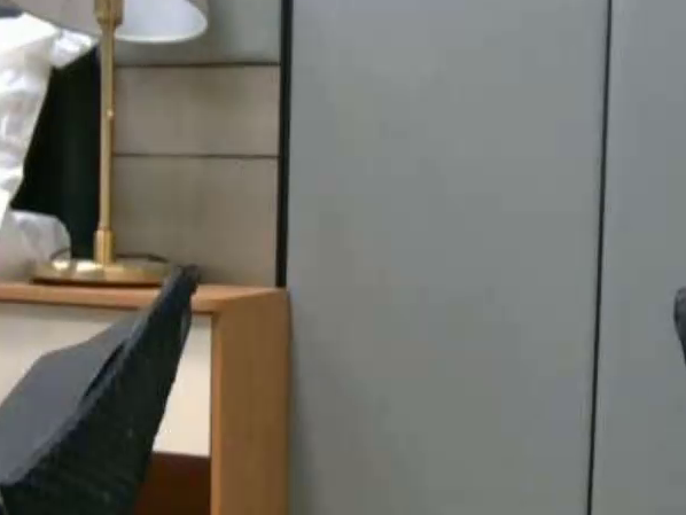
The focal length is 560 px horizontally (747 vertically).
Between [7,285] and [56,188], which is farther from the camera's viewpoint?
[56,188]

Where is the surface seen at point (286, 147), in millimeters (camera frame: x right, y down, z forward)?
(-100, -147, 1034)

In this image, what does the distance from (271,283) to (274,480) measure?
0.873 ft

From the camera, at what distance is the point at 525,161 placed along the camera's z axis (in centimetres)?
92.9

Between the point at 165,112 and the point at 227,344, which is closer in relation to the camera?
the point at 227,344

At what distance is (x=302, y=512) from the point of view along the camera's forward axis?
40.50 inches

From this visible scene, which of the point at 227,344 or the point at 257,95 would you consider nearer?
the point at 227,344

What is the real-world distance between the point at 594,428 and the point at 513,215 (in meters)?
0.31

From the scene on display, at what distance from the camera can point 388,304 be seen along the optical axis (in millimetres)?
990

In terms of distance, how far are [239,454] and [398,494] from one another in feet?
1.07

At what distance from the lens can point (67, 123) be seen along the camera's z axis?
112.3 cm

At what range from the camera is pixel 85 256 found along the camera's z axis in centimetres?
111.7

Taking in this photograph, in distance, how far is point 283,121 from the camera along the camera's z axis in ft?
3.40

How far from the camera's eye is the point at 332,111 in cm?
101.1

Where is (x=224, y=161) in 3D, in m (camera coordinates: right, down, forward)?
(-0.217, -0.131, 1.066)

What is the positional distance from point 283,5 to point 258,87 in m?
0.12

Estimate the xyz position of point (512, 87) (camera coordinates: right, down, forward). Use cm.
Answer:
(28.5, -21.3, 93.3)

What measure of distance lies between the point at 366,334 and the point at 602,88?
0.51 meters

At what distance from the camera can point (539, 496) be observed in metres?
0.93

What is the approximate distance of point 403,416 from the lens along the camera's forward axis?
0.98 meters

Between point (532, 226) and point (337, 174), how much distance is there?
0.35 metres
